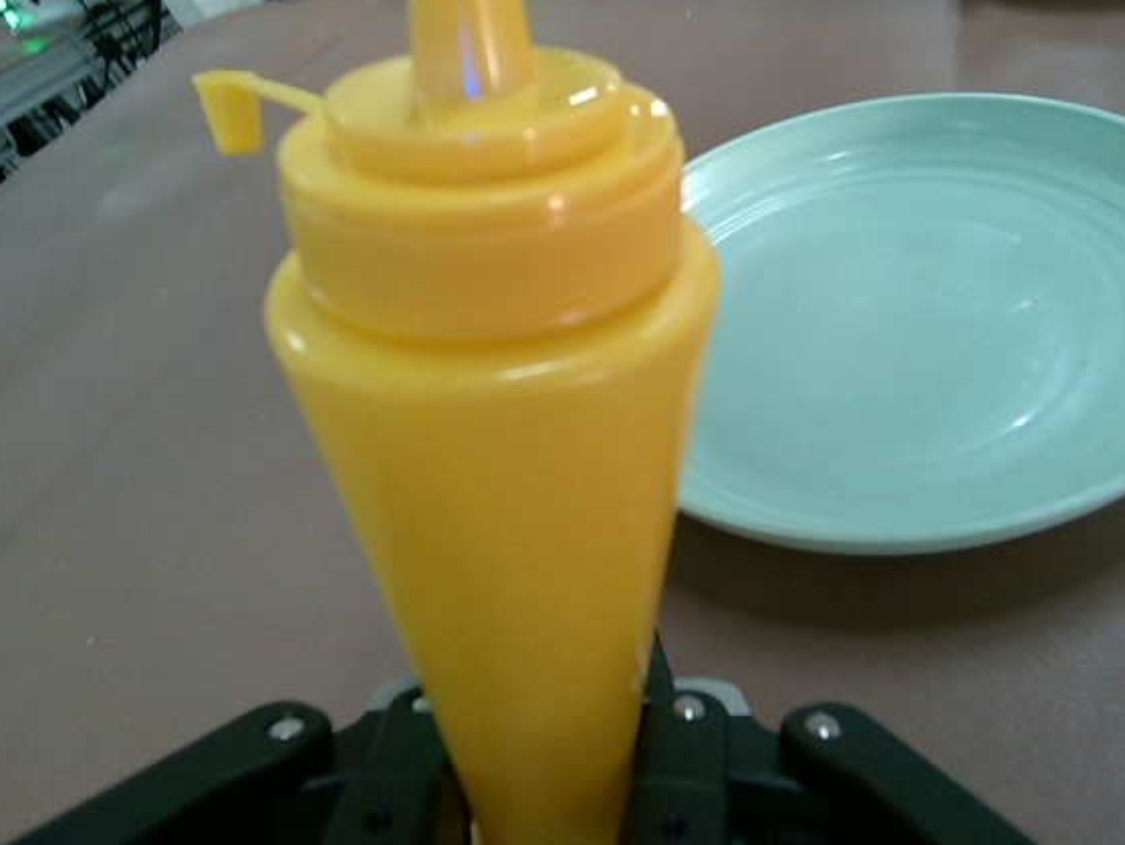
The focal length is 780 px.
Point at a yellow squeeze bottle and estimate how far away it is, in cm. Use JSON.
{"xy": [490, 299], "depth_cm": 6.0}
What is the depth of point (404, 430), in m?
0.063
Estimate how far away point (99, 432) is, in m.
0.340
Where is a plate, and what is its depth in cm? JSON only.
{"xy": [992, 305], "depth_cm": 23.2}
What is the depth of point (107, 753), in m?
0.216
